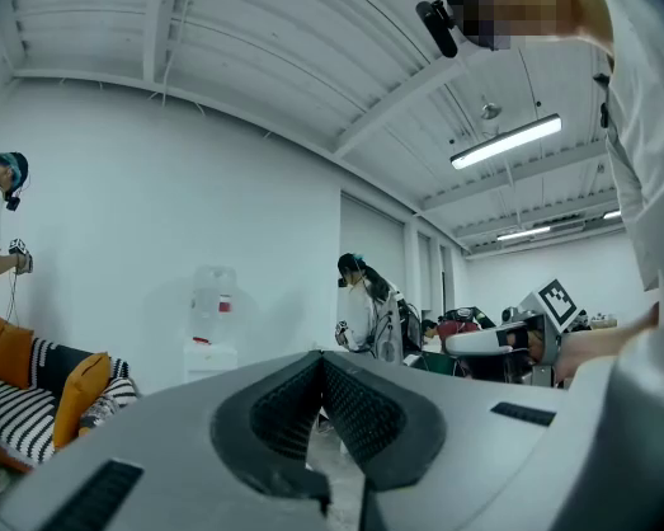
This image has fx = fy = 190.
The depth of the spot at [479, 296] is 4213 mm.
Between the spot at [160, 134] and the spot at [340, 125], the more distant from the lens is the spot at [340, 125].
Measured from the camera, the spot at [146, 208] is 922 mm away.
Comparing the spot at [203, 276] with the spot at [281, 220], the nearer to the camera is the spot at [203, 276].
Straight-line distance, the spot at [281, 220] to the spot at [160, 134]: 1264 mm.
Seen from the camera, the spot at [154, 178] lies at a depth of 953 mm.
